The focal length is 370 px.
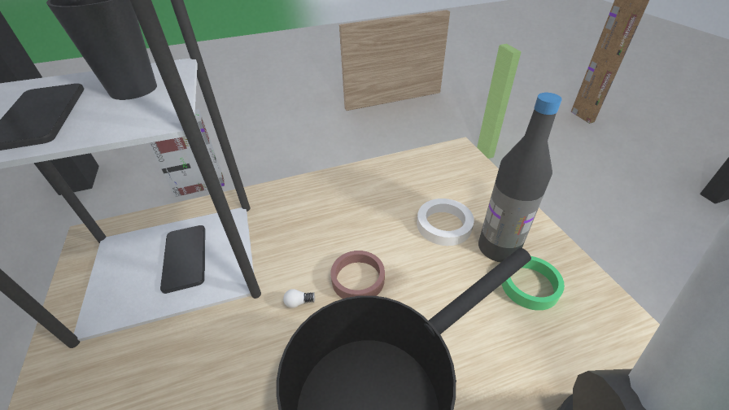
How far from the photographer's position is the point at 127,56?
436 millimetres

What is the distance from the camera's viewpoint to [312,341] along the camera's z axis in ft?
1.615

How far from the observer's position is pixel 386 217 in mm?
756

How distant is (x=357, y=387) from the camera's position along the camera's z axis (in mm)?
507

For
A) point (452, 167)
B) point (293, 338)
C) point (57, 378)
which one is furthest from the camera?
point (452, 167)

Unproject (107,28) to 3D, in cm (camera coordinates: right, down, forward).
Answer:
(-28.4, -19.6, 40.7)

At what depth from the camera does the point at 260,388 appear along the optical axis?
0.514 m

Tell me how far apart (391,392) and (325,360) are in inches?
4.13

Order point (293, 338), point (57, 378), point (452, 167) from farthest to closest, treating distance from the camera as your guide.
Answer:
point (452, 167) → point (57, 378) → point (293, 338)

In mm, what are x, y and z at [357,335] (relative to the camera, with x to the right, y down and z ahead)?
(-10, 194, 546)

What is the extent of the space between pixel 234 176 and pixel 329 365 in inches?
15.63

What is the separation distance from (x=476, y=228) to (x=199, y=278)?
52.1 centimetres

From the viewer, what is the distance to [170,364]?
541 mm

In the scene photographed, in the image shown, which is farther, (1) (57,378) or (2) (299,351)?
(1) (57,378)

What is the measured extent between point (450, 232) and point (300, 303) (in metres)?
0.301

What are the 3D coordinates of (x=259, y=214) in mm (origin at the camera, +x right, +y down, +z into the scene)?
(-222, 20, 773)

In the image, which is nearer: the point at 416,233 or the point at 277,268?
the point at 277,268

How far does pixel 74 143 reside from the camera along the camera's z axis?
394mm

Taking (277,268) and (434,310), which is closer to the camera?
(434,310)

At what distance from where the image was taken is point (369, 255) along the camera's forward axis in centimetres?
65.3

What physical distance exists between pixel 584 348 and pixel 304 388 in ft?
1.353

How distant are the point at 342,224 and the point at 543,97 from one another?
1.389ft

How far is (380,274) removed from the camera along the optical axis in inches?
24.50
